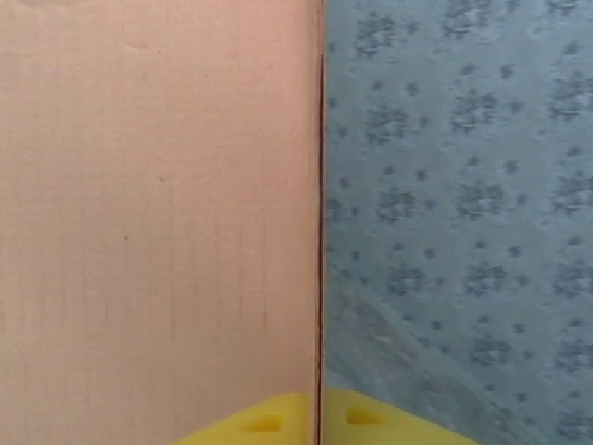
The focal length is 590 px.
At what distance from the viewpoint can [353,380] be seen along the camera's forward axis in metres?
0.56

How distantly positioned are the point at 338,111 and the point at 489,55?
15.9 centimetres

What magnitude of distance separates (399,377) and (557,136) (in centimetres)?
27.5

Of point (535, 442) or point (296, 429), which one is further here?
point (535, 442)

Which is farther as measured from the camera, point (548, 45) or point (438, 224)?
point (438, 224)

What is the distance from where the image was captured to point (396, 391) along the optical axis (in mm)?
572

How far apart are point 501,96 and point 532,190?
0.302 feet

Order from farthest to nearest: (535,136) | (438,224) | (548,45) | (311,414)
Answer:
(438,224)
(535,136)
(548,45)
(311,414)

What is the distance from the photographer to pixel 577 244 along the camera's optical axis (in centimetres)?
53.0

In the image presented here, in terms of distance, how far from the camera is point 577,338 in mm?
567

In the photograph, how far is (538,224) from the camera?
540mm

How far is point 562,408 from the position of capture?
60.6cm

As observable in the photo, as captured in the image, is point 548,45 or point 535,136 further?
point 535,136

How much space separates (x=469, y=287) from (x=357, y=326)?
4.82 inches

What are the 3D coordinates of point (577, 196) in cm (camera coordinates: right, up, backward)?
(25.1, 2.3, -51.3)

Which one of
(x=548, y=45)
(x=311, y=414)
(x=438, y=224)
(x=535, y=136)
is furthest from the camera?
(x=438, y=224)

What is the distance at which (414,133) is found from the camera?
56.3cm

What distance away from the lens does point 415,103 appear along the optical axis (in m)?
0.55

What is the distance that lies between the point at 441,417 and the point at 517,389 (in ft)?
0.34

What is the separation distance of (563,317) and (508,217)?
0.375ft

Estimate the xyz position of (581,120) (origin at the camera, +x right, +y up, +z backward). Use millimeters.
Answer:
(242, 87, -486)

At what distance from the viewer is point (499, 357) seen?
61.8cm

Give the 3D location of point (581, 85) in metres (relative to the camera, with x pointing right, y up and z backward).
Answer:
(0.238, 0.114, -0.475)
